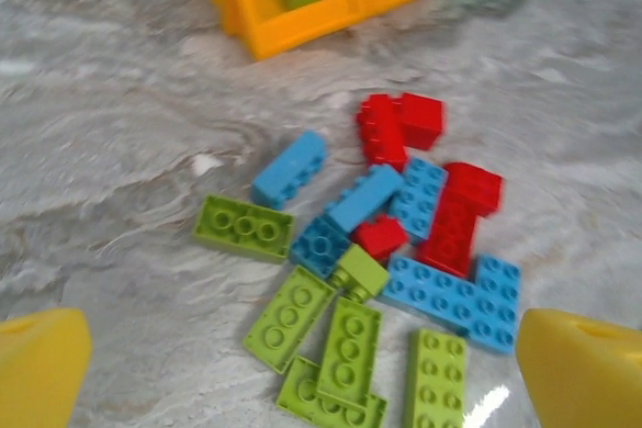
Query: what side of the lime green brick at <236, 226> is the gripper on, horizontally speaking, in this image?
Result: Right.
Query: are your jaws left of the lime green lego at <274, 338>?
Result: No.
Query: In the wrist camera's frame, what's the left/right, up/down and forward/back translation from the lime green brick at <236, 226> to the blue brick at <292, 170>?
Result: 3.8 centimeters to the right, 3.8 centimeters up, 1.4 centimeters forward.
Query: Relative to where the lime green brick at <236, 226> is in the frame, is the lime green lego at <274, 338> up or down?
Result: Down.
